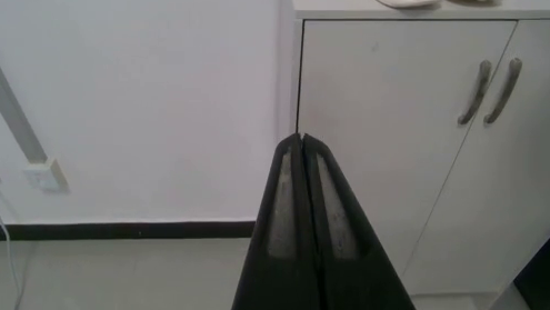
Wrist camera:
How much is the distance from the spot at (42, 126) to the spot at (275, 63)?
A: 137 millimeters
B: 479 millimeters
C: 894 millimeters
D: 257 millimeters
B
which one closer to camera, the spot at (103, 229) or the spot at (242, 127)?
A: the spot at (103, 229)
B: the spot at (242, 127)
B
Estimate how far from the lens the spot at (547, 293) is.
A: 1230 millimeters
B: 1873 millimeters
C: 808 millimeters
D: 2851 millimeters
C
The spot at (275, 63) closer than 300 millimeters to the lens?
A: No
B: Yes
A
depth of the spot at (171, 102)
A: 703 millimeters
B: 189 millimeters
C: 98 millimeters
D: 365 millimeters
A
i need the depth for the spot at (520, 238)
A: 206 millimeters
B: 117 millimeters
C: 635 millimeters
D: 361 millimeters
C
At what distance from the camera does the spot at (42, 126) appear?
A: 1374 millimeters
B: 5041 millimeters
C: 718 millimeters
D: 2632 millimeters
C
